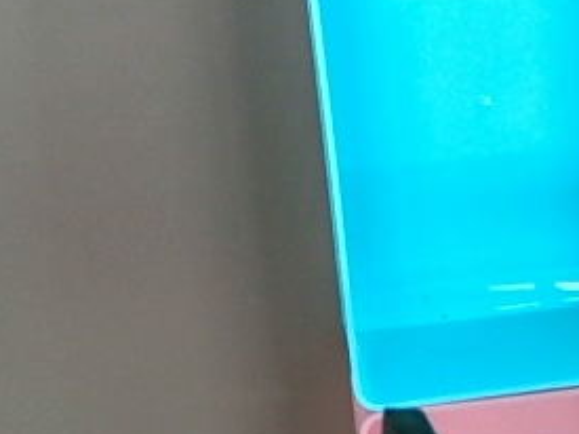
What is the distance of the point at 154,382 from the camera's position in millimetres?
582

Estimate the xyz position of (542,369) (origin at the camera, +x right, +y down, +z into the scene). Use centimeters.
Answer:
(14.9, 8.9, 51.5)

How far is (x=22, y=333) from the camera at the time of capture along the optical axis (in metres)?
0.567

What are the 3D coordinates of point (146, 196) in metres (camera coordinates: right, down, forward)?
(-0.099, -0.014, 0.555)

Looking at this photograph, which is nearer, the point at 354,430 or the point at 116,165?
the point at 116,165

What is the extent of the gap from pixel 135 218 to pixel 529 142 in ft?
0.895

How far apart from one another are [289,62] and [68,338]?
0.246m

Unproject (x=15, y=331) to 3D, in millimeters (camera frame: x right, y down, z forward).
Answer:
(-193, 81, 567)

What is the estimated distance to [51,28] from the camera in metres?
0.526

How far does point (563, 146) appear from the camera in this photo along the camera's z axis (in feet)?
1.876

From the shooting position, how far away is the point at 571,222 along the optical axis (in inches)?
22.95

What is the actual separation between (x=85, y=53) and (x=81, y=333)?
0.641ft

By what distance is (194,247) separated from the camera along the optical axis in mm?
565

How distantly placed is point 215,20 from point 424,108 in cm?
15.3

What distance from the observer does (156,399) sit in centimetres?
58.5

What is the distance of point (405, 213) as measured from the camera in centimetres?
57.2

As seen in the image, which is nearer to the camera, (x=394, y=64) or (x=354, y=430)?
(x=394, y=64)

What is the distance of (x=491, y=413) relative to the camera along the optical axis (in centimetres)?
59.7

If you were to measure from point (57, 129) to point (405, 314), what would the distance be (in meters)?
0.272

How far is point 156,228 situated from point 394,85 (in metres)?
0.189
